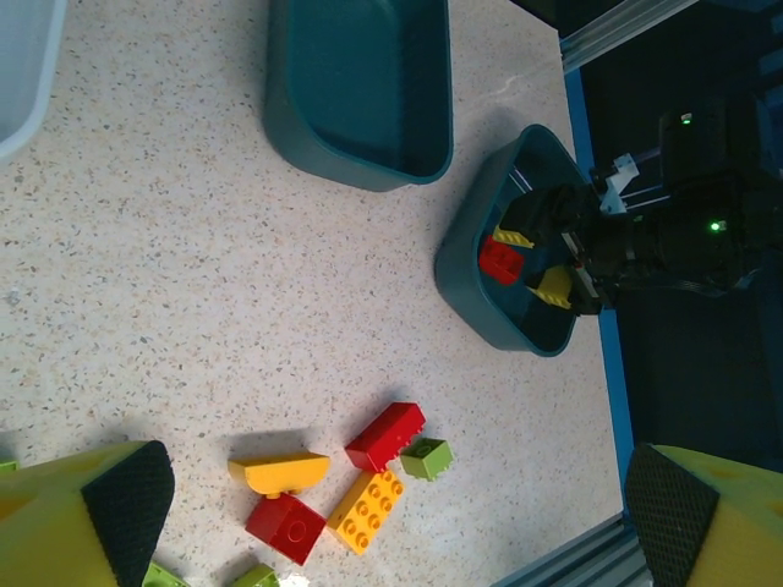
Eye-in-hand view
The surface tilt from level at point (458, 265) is 80 deg.
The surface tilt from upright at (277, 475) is 89 deg.
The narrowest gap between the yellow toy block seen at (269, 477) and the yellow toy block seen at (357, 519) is 4.2 centimeters.
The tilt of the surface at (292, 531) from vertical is 88 deg.
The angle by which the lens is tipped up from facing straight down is 40 deg.
